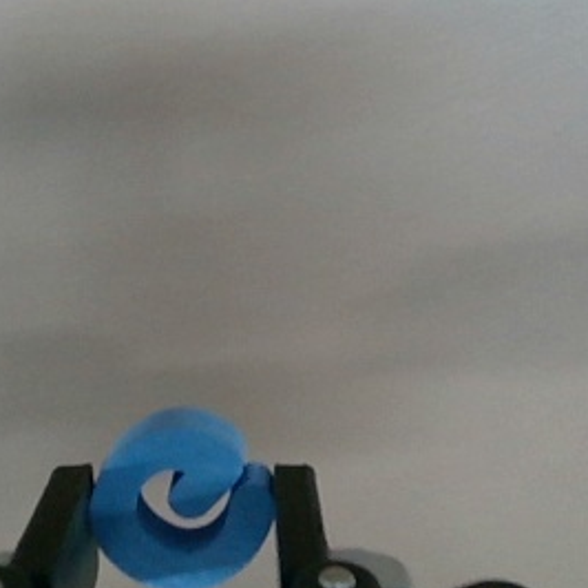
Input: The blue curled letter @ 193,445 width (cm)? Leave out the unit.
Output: 3.1
